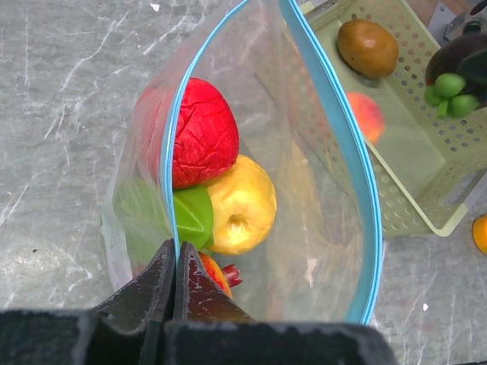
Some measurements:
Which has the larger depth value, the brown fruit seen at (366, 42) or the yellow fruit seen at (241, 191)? Farther: the brown fruit
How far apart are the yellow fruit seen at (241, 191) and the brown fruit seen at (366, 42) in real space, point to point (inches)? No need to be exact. ~14in
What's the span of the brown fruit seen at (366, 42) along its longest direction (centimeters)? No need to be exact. Around 8cm long.
